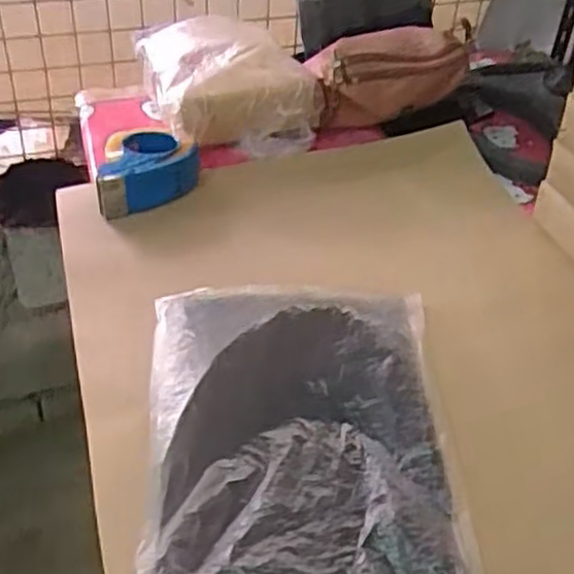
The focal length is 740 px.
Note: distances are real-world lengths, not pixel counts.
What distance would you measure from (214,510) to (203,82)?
0.631 meters

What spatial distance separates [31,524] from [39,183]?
67.1 centimetres

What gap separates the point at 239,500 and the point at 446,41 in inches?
31.76

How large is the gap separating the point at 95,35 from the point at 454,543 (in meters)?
0.967

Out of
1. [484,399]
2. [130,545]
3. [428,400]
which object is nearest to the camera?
[130,545]

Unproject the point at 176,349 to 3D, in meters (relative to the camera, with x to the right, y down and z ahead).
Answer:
(-0.109, 0.061, 0.734)

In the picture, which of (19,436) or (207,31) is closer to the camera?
(207,31)

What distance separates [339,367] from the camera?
2.419ft

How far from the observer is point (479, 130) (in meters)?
1.171

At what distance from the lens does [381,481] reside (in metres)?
0.655

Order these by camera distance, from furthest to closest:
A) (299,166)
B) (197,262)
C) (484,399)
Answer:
1. (299,166)
2. (197,262)
3. (484,399)

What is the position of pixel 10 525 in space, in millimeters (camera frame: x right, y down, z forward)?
(-534, 458, 1462)

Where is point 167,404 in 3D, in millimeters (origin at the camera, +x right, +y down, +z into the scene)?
(-108, 106, 678)

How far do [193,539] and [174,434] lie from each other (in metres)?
0.091

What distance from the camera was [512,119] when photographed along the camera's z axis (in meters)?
1.163

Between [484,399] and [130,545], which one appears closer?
[130,545]

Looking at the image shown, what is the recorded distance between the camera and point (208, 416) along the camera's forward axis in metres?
0.672

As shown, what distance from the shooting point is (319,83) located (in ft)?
3.615

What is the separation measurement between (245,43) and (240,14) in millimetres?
217

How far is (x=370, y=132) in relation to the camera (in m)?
1.185

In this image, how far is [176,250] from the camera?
951mm

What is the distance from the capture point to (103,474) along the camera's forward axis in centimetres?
65.2

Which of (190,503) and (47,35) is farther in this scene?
(47,35)
